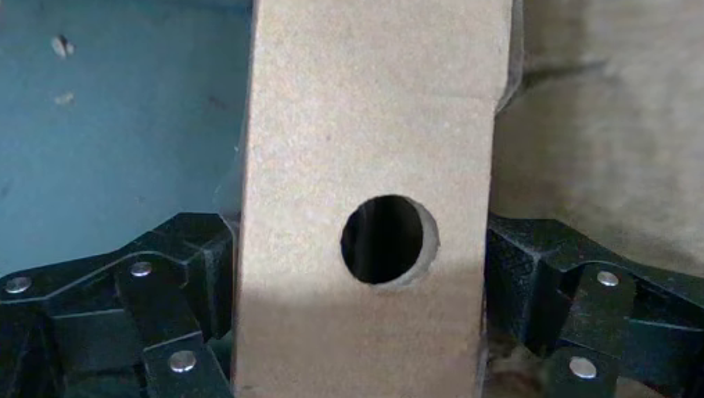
**Range to the spot at (370,15) in centimetres?**
The range from the camera to the spot at (370,15) is 12.1 cm.

**Which lies at a shorter distance from the camera: the spot at (179,165) or the spot at (469,111)?**
When the spot at (179,165) and the spot at (469,111) are compared by distance to the camera, the closer is the spot at (469,111).

**From where this photo was taken, how far away is the spot at (125,54) in centimetres?**
The distance between the lens and the spot at (125,54) is 26.4 cm.

**Give me the range from the camera to the spot at (286,111). Give it in centimetres.**
Judging by eye, the spot at (286,111) is 11.9 cm from the camera.

